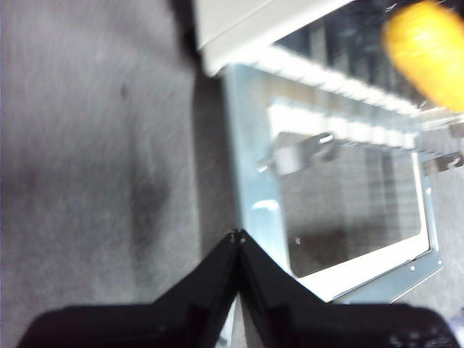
The horizontal and vertical correction to target the glossy yellow corn cob is 108 mm to the right and 81 mm up.
The camera sees the glossy yellow corn cob at a depth of 192 mm.
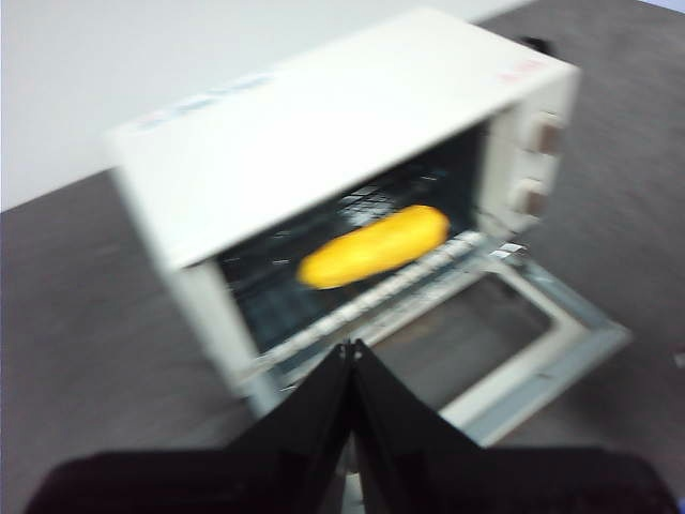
The horizontal and vertical correction to target the oven is 55 mm to the right and 45 mm up.
The camera sees the glossy yellow corn cob at a depth of 419 mm.
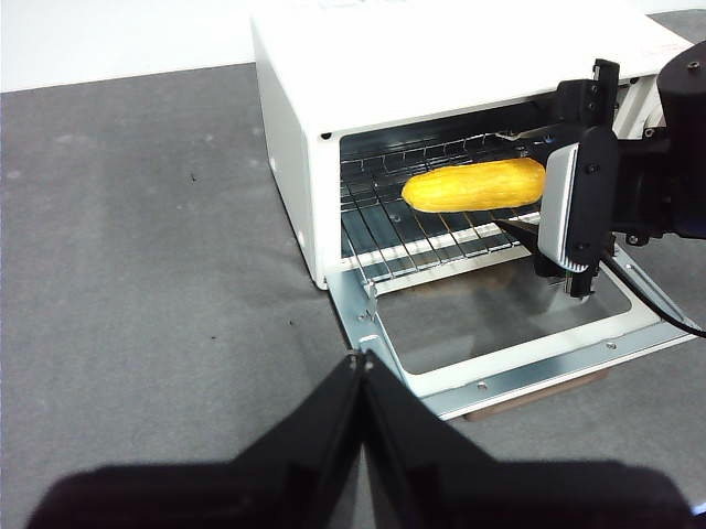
The camera sees the glossy yellow corn cob at a depth of 429 mm.
